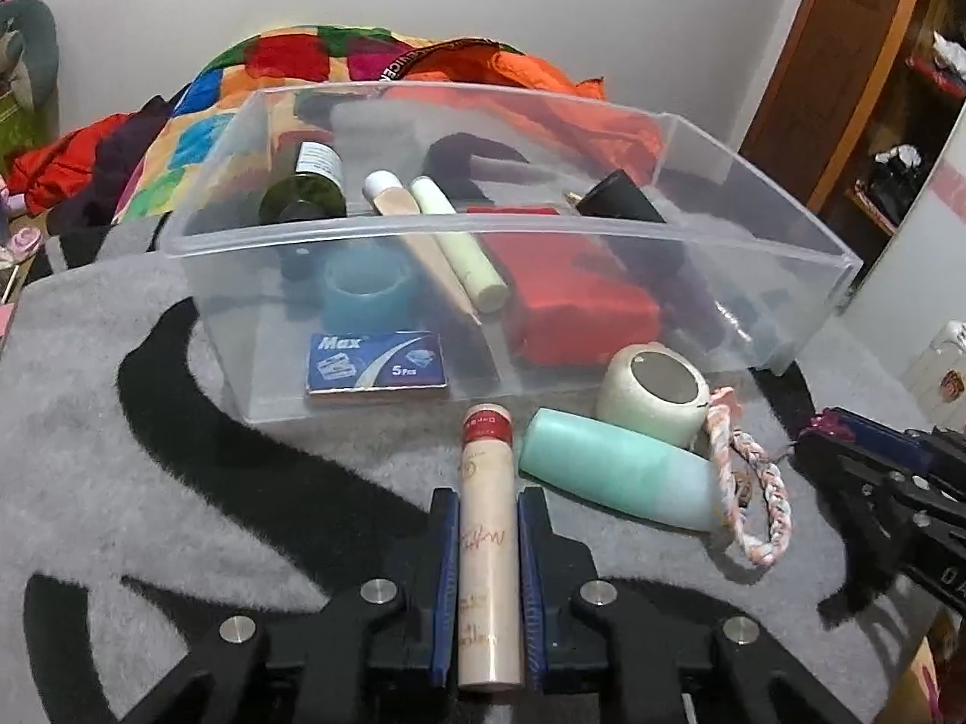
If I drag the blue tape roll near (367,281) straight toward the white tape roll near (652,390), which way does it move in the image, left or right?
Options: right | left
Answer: right
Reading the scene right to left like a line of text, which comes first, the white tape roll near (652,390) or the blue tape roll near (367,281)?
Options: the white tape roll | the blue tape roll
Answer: the white tape roll
